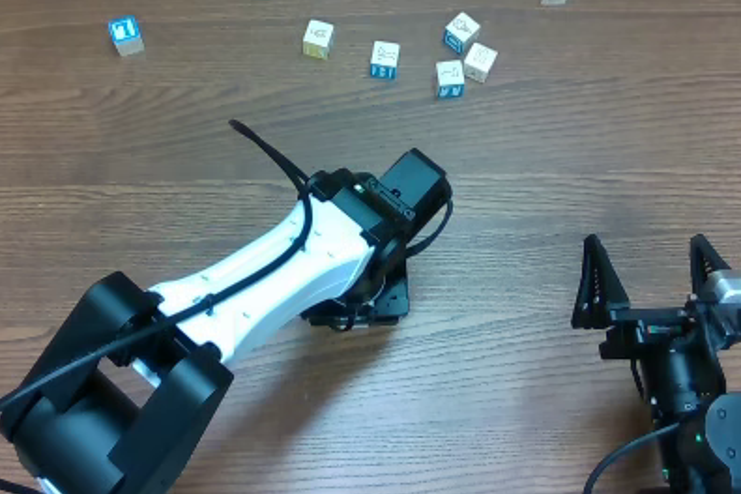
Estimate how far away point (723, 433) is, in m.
0.59
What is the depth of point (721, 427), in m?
0.59
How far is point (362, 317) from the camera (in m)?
0.78
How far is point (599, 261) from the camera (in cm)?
72.0
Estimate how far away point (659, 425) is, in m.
0.68
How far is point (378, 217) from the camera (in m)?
0.61
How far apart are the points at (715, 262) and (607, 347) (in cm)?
12.1
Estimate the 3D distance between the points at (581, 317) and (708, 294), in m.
0.13
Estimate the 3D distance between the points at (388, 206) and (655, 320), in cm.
24.2
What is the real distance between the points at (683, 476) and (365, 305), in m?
0.29
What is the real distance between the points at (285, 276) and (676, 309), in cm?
34.7
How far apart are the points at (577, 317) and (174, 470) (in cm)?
39.0
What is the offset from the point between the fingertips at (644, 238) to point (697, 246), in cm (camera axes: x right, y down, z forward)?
4.8, 0.7, 0.5
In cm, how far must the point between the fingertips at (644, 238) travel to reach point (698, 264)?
5.5
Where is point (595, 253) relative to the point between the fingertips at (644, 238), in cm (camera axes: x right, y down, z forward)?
-5.0, 1.2, -2.3
